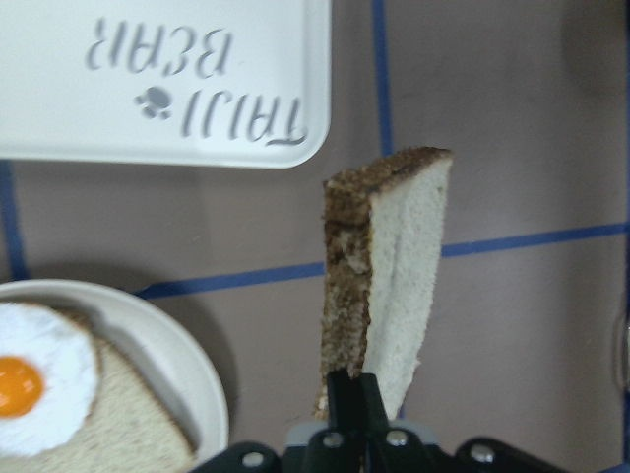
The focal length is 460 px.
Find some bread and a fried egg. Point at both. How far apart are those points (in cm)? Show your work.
Bread: at (384, 214), depth ≈ 13.8 cm
Fried egg: at (49, 365), depth ≈ 25.2 cm
Difference across the image ≈ 18.5 cm
Depth difference = 25.2 − 13.8 = 11.4 cm
Total distance = √(difference across the image² + depth difference²) = √(18.5² + 11.4²) = 21.7 cm
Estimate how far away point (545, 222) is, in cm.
38.1
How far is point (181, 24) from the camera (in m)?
0.279
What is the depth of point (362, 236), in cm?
13.2
